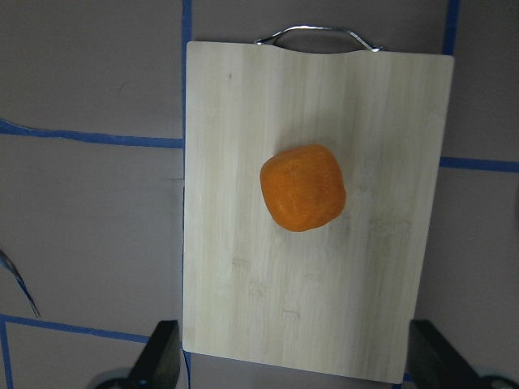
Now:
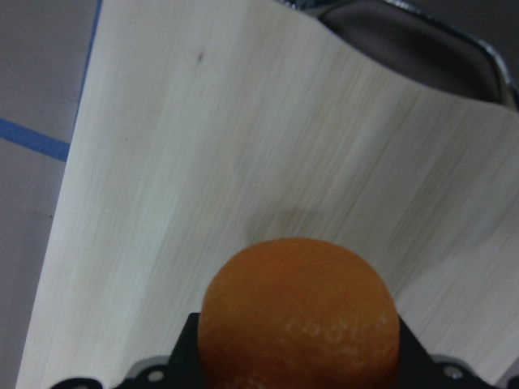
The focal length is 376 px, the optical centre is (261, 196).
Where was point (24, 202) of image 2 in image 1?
[168, 173]
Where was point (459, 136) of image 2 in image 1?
[349, 69]
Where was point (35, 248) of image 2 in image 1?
[177, 197]
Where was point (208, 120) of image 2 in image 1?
[240, 101]
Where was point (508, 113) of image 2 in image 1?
[365, 52]
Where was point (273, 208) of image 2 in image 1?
[281, 131]
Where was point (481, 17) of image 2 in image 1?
[339, 19]
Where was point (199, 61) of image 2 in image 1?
[230, 78]
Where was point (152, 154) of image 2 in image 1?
[221, 125]
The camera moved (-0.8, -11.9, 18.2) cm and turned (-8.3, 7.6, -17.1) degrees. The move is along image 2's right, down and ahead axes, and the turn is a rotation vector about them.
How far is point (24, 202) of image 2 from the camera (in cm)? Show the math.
Match in image 1: (168, 173)
Lens distortion: small
Corrected for the turn = (168, 173) rotated by (8.3, -7.6, 17.1) degrees = (131, 80)
Parallax in y = 80 - 202 = -122 px
Pixels from centre = 80 - 196 = -116 px
Depth = (focal length · move down - pixels from centre · move ahead) / parallax = (376 · (-11.9) - (-116) · 18.2) / (-122) = (-4474.4 - (-2111.2)) / (-122) = -2363.2 / (-122) = 19.4 cm
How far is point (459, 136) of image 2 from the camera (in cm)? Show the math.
Match in image 1: (349, 69)
Lens distortion: small
Corrected for the turn = (349, 69) rotated by (8.3, -7.6, 17.1) degrees = (344, 36)
Parallax in x = 344 - 459 = -115 px
Pixels from centre = 344 - 261 = 83 px
Depth = (focal length · move right - pixels from centre · move ahead) / parallax = (376 · (-0.8) - 83 · 18.2) / (-115) = (-300.8 - 1510.6) / (-115) = -1811.4 / (-115) = 15.8 cm
